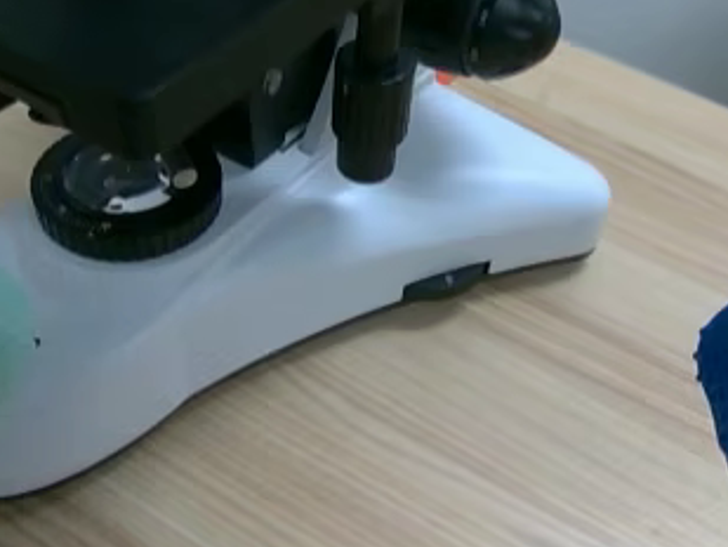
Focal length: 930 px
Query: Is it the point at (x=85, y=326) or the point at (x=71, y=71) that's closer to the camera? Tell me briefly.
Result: Should be the point at (x=71, y=71).
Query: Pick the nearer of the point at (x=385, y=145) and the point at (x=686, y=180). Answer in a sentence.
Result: Pretty sure it's the point at (x=385, y=145).
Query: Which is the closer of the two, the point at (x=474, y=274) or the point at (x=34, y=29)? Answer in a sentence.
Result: The point at (x=34, y=29) is closest.
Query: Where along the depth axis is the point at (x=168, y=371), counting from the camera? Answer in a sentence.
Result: The point at (x=168, y=371) sits about 12.9 inches away.
